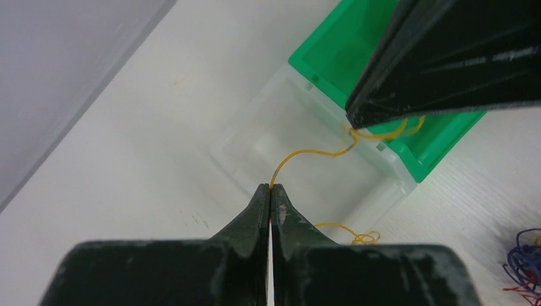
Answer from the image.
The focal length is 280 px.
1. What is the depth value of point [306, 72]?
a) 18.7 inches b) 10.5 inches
b
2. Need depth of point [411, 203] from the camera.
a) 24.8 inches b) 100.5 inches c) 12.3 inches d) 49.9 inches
c
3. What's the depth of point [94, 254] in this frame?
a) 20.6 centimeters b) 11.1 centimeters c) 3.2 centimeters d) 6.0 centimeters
c
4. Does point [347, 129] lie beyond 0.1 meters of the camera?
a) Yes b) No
a
